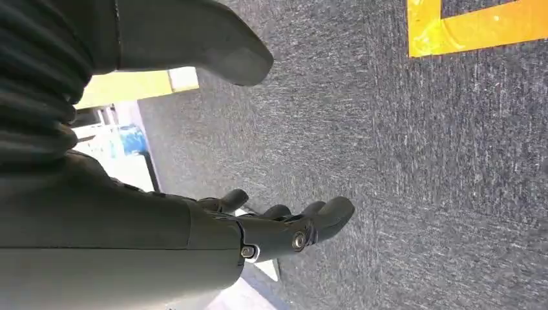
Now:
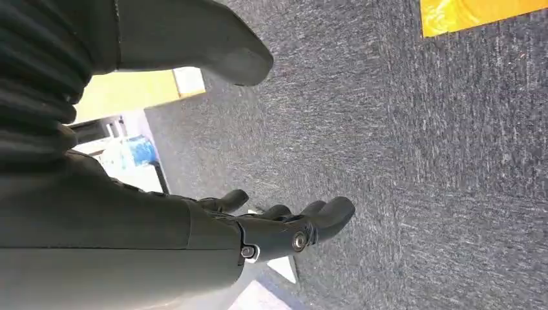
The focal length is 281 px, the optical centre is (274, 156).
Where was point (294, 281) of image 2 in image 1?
[276, 280]
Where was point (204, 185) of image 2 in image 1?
[193, 179]
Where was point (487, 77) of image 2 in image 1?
[465, 101]
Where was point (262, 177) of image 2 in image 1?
[250, 176]
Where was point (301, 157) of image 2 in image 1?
[288, 160]
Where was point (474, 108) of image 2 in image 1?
[452, 128]
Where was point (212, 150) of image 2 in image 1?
[202, 146]
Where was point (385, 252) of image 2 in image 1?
[363, 258]
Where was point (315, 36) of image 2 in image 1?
[307, 44]
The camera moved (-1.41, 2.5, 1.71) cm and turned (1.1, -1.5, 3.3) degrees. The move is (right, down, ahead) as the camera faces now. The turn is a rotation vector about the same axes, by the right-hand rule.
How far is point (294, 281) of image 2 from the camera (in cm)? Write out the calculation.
In image 1: (276, 280)
Lens distortion: small
Corrected for the turn = (276, 280) rotated by (-1.1, 1.5, -3.3) degrees = (291, 286)
Shift in y = 286 - 281 = 5 px, too small to triangulate
Depth: about 124.2 cm
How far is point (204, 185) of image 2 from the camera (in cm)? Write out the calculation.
In image 1: (193, 179)
Lens distortion: small
Corrected for the turn = (193, 179) rotated by (-1.1, 1.5, -3.3) degrees = (202, 189)
Shift in y = 189 - 185 = 4 px, too small to triangulate
Depth: about 165.7 cm
